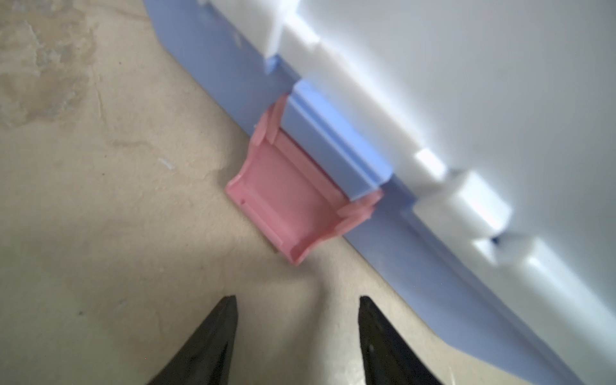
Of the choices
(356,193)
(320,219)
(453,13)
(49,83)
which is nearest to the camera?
(453,13)

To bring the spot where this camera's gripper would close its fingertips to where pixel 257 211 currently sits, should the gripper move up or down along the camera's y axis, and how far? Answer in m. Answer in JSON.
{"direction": "up", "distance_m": 0.040}

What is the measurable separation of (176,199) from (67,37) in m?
0.11

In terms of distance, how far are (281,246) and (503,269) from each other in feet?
0.25

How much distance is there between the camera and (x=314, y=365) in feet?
0.33

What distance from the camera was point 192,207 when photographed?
10.8cm

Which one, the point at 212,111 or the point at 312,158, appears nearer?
the point at 312,158

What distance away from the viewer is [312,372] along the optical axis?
0.10m

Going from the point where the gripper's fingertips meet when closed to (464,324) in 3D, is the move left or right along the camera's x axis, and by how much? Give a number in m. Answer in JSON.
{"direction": "right", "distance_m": 0.067}

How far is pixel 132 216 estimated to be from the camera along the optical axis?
0.10 m

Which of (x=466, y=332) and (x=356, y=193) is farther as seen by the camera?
(x=466, y=332)

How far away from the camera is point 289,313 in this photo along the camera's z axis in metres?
0.10

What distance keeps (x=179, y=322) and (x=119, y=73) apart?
126 millimetres

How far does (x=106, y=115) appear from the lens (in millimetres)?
111

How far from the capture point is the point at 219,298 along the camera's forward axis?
10.0 centimetres

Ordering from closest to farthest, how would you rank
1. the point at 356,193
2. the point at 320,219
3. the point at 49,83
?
the point at 356,193, the point at 320,219, the point at 49,83

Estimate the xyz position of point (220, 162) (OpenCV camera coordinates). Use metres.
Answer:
(-0.042, -0.012, 0.118)

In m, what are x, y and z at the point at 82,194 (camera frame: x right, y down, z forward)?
(-0.098, 0.004, 0.099)

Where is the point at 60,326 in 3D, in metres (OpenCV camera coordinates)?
(-0.093, 0.052, 0.084)

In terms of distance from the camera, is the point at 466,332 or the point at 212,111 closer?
the point at 466,332

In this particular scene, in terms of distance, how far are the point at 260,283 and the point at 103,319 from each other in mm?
64

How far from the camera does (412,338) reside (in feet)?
0.38

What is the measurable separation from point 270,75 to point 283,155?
2.5 cm

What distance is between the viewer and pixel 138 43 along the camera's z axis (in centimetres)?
12.7

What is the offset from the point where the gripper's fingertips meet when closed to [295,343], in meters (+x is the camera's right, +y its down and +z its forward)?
(0.000, 0.018, 0.008)

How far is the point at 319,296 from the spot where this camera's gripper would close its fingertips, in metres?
0.02
